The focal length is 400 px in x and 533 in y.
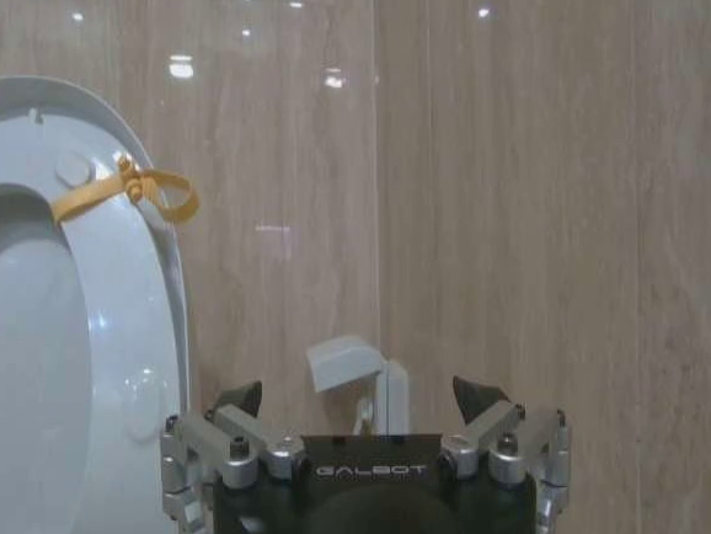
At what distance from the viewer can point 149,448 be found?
34.2 centimetres

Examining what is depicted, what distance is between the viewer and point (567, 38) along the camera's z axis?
30.6cm

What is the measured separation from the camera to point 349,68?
0.769m

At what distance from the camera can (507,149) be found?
38.4 centimetres

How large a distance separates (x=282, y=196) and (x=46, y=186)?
376 millimetres

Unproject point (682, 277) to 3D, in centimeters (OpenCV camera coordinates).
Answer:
(18.0, 0.4, 22.2)

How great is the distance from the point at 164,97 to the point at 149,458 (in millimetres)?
518

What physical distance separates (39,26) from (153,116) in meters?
0.209

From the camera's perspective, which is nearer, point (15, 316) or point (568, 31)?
point (568, 31)

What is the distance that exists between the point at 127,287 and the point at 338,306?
0.399m

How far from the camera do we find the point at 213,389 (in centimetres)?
68.2

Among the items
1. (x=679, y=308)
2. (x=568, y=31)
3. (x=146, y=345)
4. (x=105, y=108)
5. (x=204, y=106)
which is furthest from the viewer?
(x=204, y=106)

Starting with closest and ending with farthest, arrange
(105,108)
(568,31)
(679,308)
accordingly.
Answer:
(679,308)
(568,31)
(105,108)

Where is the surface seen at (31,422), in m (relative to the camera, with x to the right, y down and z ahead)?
(-0.333, 0.120, 0.393)

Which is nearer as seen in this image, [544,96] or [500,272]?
[544,96]

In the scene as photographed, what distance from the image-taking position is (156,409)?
1.152ft

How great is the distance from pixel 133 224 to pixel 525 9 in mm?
403

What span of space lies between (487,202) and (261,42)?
0.517 m

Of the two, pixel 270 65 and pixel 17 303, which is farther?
pixel 270 65

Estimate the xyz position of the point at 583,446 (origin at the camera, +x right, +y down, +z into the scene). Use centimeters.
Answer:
(16.5, 9.8, 29.0)

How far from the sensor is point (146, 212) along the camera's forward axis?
1.318ft

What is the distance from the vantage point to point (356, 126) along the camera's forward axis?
0.762 meters

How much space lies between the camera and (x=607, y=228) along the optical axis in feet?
0.887
